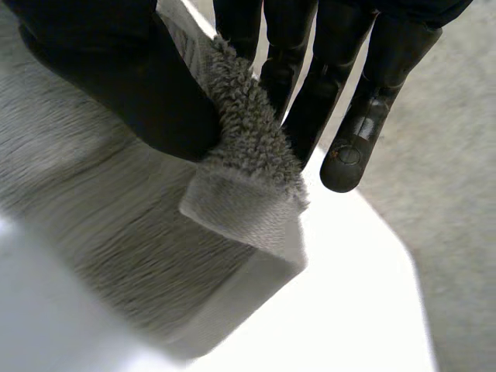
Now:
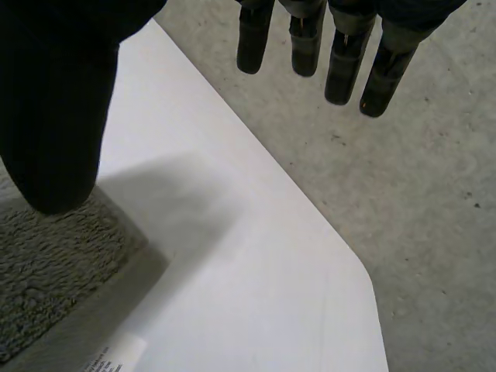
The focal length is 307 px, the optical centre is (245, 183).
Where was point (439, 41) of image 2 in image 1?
[473, 56]
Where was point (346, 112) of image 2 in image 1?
[391, 117]
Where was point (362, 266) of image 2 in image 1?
[404, 247]
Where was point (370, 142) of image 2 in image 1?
[412, 142]
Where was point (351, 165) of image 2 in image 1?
[394, 161]
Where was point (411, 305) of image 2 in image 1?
[448, 283]
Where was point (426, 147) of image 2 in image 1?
[462, 145]
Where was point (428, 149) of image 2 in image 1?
[464, 147]
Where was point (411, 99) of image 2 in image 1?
[448, 105]
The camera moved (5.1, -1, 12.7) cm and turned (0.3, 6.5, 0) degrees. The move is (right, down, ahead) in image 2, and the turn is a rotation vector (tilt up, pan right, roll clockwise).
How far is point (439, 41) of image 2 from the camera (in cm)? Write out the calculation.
Match in image 1: (473, 56)
Lens distortion: small
With the camera's turn undone = (473, 56) rotated by (-0.3, -6.5, 0) degrees = (423, 67)
Disparity in y = 67 - 41 = 26 px
Pixels from centre = 67 - 183 = -116 px
Depth = (focal length * move down - pixels from centre * move ahead) / disparity = (307 * (-1) - (-116) * 12.7) / 26 = (-307 - (-1473.2)) / 26 = 1166.2 / 26 = 44.9 cm
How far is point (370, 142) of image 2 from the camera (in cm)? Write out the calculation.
Match in image 1: (412, 142)
Lens distortion: small
With the camera's turn undone = (412, 142) rotated by (-0.3, -6.5, 0) degrees = (369, 146)
Disparity in y = 146 - 142 = 4 px, too small to triangulate
Depth by eye ≈ 51.0 cm
